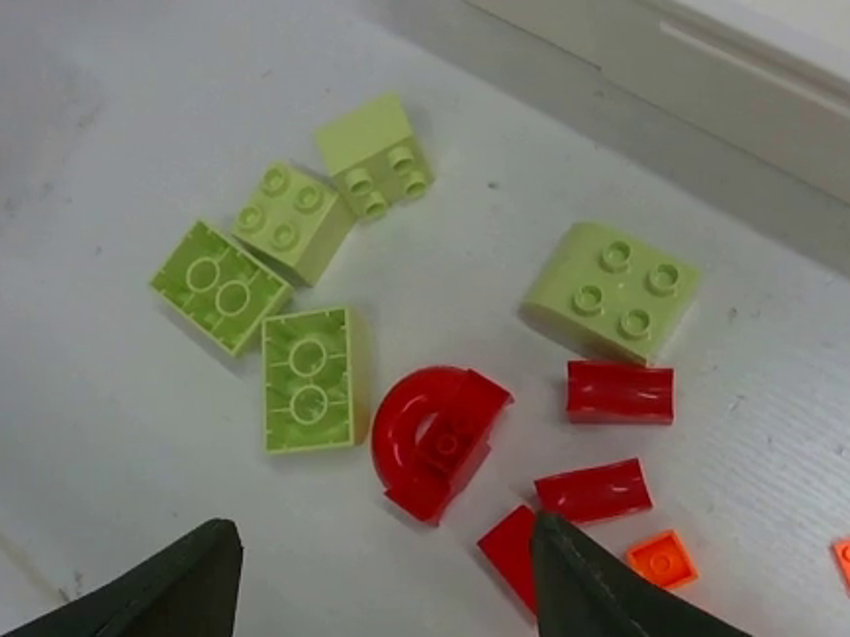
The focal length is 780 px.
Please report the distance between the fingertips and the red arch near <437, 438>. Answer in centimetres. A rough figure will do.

Approximately 10 cm.

